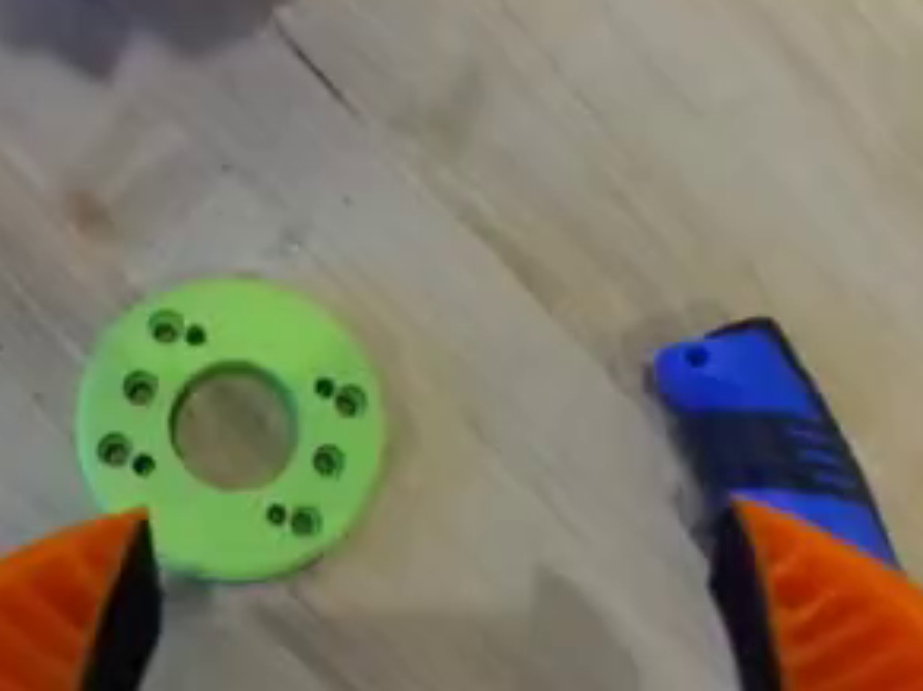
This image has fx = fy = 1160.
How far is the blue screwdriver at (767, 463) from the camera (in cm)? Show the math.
True size ~ 4.4 cm
Edge pixels: (706, 492), (838, 430)
Size in pixels = sqrt((838 - 706)**2 + (492 - 430)**2) = 146 px
Depth = focal length * true size / size in pixels = 1160 * 4.4 / 146 = 35.0 cm
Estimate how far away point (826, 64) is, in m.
0.41
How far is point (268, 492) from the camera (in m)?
0.33
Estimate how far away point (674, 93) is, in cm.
39.9
